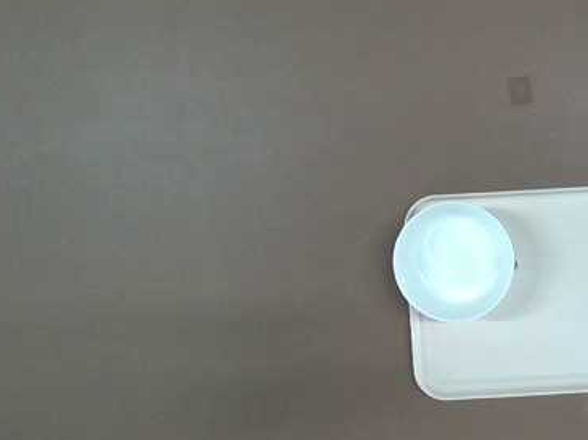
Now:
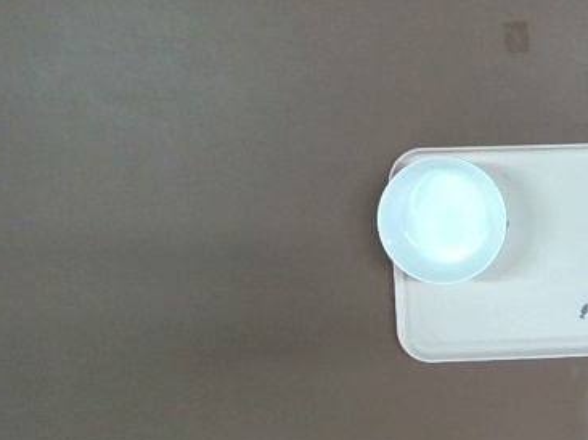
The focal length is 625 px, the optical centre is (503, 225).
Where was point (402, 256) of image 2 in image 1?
[417, 296]
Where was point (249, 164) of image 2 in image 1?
[275, 214]
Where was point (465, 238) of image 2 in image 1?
[476, 279]
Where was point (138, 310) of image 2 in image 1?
[171, 354]
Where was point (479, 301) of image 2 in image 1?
[492, 339]
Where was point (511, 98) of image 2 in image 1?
[517, 147]
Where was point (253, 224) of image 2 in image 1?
[278, 270]
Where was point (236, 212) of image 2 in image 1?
[263, 259]
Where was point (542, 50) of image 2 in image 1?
[544, 102]
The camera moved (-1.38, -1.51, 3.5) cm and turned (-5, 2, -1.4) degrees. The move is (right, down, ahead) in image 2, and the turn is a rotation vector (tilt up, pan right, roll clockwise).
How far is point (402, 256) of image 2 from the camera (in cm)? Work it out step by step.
Same point in image 1: (417, 296)
Lens distortion: small
With the camera's turn undone = (417, 296) rotated by (5, -2, 1.4) degrees = (394, 239)
Shift in y = 239 - 256 = -17 px
Pixels from centre = 239 - 225 = 14 px
Depth = (focal length * move down - pixels from centre * move ahead) / shift = (625 * (-1.51) - 14 * 3.5) / (-17) = (-943.75 - 49) / (-17) = -992.75 / (-17) = 58.4 cm
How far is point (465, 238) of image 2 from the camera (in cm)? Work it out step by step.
Same point in image 1: (476, 279)
Lens distortion: small
With the camera's turn undone = (476, 279) rotated by (5, -2, 1.4) degrees = (454, 223)
Shift in y = 223 - 238 = -15 px
Pixels from centre = 223 - 225 = -2 px
Depth = (focal length * move down - pixels from centre * move ahead) / shift = (625 * (-1.51) - (-2) * 3.5) / (-15) = (-943.75 - (-7)) / (-15) = -936.75 / (-15) = 62.5 cm
